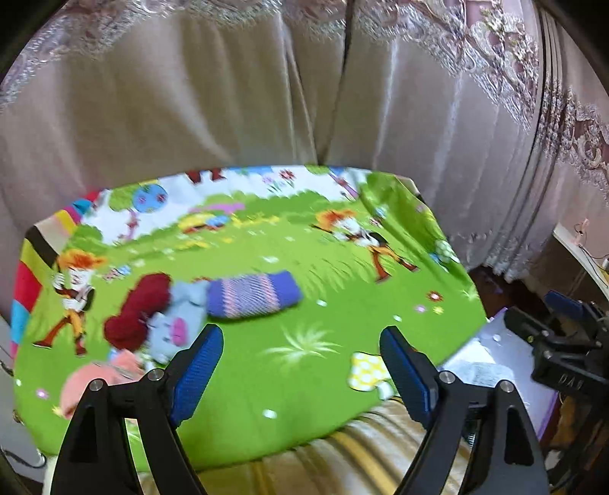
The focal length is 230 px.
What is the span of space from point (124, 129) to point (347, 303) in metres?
0.604

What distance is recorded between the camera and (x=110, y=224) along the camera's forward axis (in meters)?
0.449

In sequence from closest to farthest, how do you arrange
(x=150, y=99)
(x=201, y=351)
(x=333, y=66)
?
(x=201, y=351)
(x=150, y=99)
(x=333, y=66)

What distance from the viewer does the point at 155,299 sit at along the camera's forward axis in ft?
0.849

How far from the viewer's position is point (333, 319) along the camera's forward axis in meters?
0.321

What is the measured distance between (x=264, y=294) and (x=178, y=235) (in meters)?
0.274

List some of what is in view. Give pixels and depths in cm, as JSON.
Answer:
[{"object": "dark red knit", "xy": [139, 305], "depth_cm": 24.1}, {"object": "light blue soft toy", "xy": [175, 324], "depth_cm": 24.7}, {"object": "rolled purple knit", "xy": [253, 295], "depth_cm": 30.3}, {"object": "green cartoon sheet", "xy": [267, 366], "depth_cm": 25.9}]

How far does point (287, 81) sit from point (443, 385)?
613 millimetres

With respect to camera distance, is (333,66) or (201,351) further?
(333,66)

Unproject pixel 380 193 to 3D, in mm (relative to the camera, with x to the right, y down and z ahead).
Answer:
(209, -182, 569)

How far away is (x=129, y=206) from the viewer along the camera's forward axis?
49.3cm

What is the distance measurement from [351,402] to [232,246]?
0.333 meters

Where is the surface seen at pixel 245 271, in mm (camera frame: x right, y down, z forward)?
(-91, 14, 382)

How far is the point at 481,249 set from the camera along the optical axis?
1217 millimetres

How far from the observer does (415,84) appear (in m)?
0.458

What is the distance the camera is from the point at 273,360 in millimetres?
265

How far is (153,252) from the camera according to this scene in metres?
0.399

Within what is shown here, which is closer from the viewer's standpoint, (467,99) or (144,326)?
(144,326)
